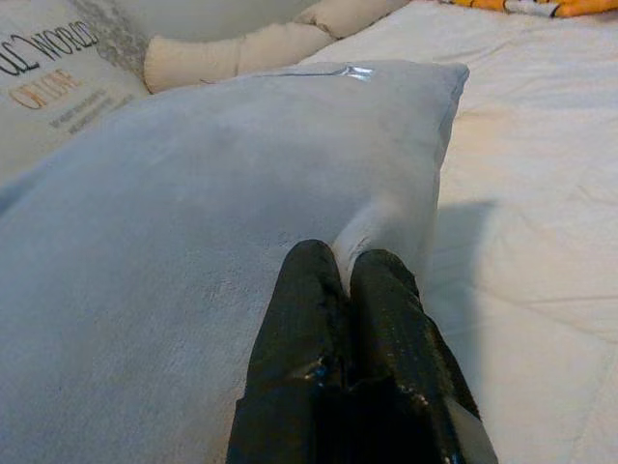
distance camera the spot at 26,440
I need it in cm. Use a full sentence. The spot at 26,440 sits 8.7 cm from the camera.
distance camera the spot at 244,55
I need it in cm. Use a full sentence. The spot at 244,55 sits 103.6 cm from the camera.
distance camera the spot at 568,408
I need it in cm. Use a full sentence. The spot at 568,408 sits 20.3 cm from the camera.
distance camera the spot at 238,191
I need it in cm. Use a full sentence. The spot at 238,191 sits 13.7 cm from the camera.
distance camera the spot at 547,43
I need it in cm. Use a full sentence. The spot at 547,43 sits 53.2 cm from the camera.
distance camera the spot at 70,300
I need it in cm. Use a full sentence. The spot at 70,300 sits 11.3 cm from the camera.
